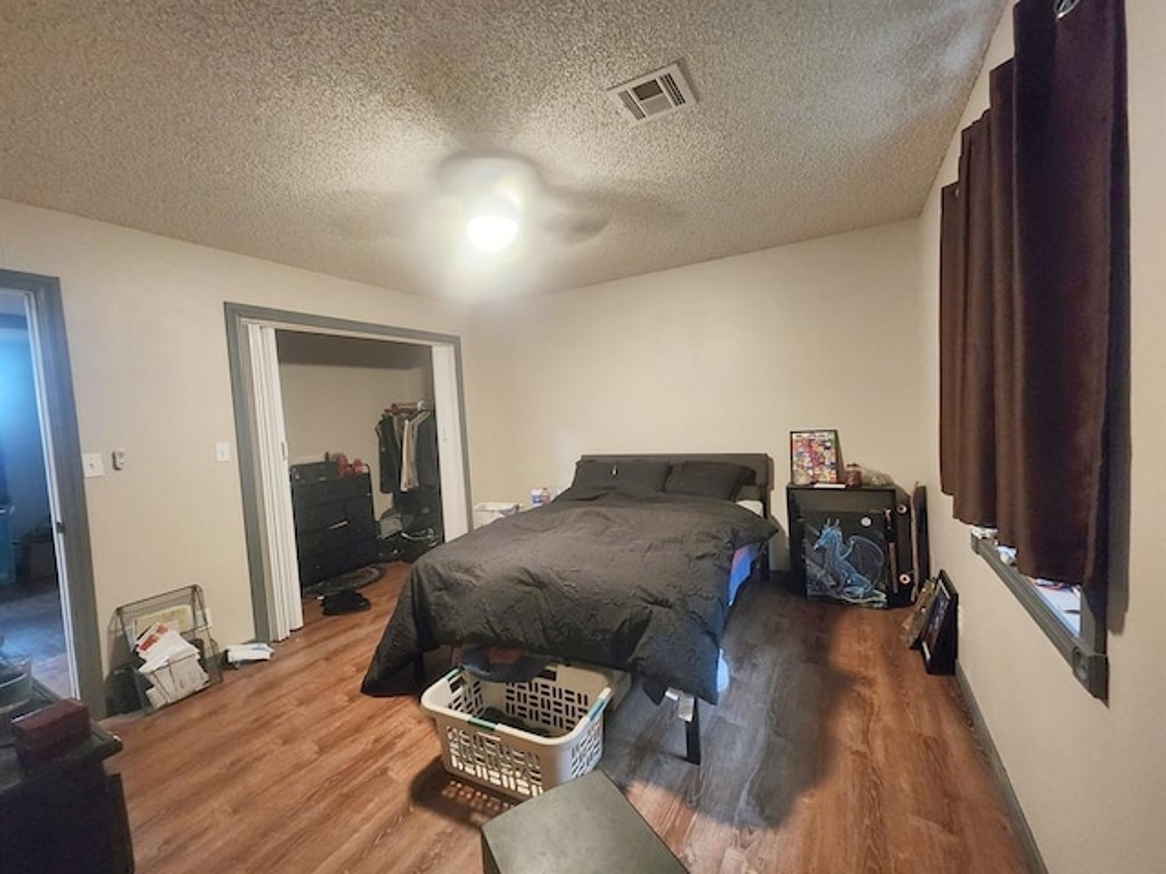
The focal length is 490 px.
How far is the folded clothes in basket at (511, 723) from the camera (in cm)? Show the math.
Opposite edges: (478, 713), (550, 732)
Physical span ≈ 30.1 cm
Apparent span = √((550 − 478)² + (732 − 713)²) = 74 px
Distance = focal length × physical span / apparent span = 490 × 30.1 / 74 = 199.3 cm
